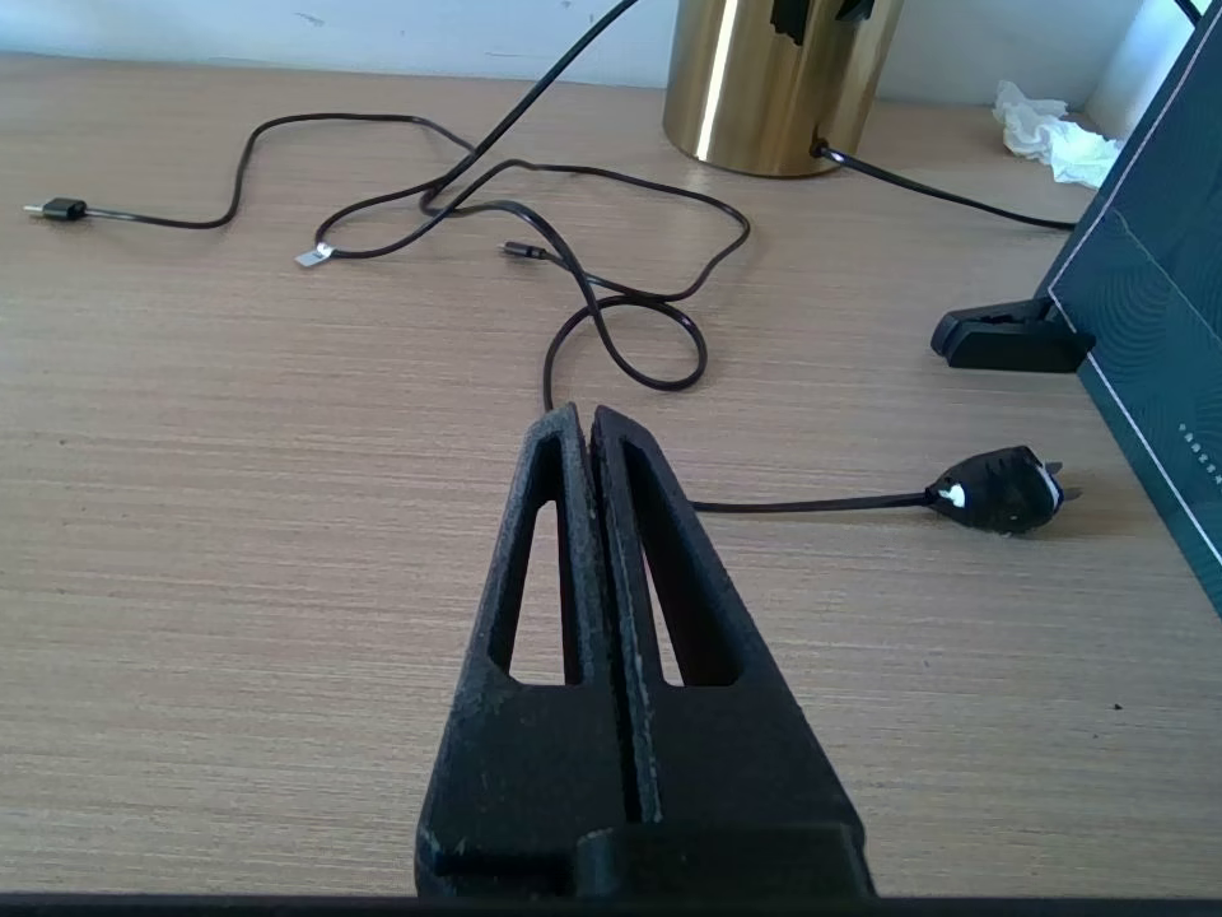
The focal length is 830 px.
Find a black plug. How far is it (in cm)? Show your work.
Location: (998, 492)
Endpoints: (931, 502), (1058, 484)
Apparent size = √((1058 - 931)² + (502 - 484)²) = 128 px
Real size ≈ 5.0 cm
Distance = focal length · real size / apparent size = 830 · 5.0 / 128 = 32.4 cm
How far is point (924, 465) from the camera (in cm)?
33.5
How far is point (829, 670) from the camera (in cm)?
27.1
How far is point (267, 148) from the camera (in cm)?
48.7
